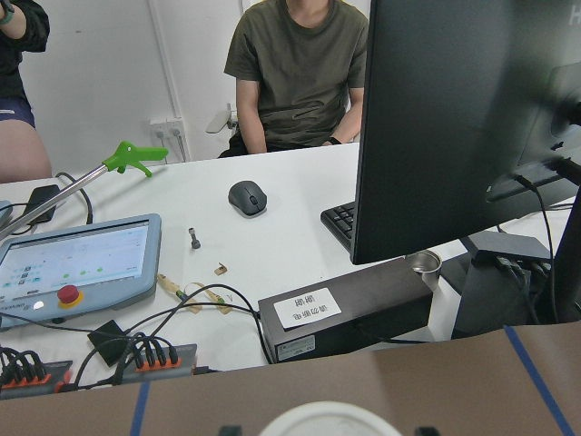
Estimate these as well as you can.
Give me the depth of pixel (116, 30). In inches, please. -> Depth: 78.1 in.
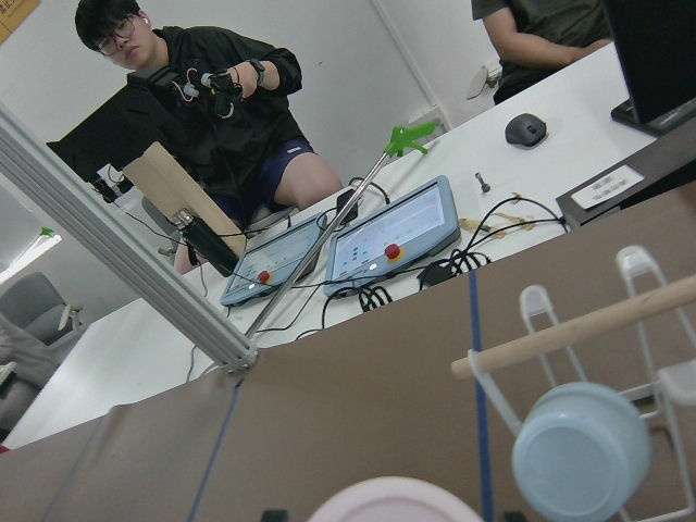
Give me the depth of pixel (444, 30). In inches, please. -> Depth: 90.4 in.
